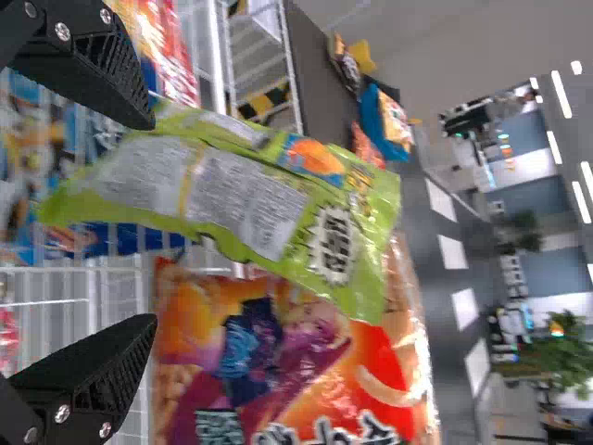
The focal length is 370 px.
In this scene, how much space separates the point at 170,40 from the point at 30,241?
0.813 feet

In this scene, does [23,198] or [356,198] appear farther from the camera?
[23,198]

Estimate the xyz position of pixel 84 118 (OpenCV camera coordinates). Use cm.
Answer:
(-20.5, -9.7, 34.4)

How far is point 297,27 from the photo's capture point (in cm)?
110.9

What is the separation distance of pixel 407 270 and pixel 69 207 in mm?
234

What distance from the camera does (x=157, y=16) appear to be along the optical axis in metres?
0.376

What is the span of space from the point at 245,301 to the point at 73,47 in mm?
188

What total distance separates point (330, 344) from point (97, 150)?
0.912 ft

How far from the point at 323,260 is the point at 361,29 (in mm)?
1532

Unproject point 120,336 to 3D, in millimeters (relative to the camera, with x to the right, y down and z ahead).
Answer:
(-67, 43, 135)

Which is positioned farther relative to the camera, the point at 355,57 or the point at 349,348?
the point at 355,57

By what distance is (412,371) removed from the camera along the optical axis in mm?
230

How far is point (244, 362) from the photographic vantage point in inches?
9.40

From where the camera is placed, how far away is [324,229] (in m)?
0.211

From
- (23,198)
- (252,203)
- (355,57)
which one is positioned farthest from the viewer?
(355,57)

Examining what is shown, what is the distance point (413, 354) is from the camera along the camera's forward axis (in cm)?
23.3

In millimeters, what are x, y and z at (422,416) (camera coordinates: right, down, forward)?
(76, 123, 226)

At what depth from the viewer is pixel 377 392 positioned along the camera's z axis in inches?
8.86

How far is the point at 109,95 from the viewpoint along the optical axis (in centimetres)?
13.3

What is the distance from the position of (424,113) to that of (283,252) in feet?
6.490

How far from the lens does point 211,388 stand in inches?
9.43

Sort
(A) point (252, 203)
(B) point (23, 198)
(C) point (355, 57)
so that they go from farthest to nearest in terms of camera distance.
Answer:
(C) point (355, 57) → (B) point (23, 198) → (A) point (252, 203)
